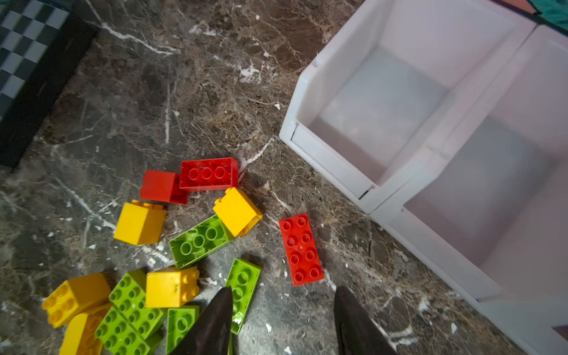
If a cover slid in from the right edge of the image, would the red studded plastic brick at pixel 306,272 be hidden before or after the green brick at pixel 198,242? Before
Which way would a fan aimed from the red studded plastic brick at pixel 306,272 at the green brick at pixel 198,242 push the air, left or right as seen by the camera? Left
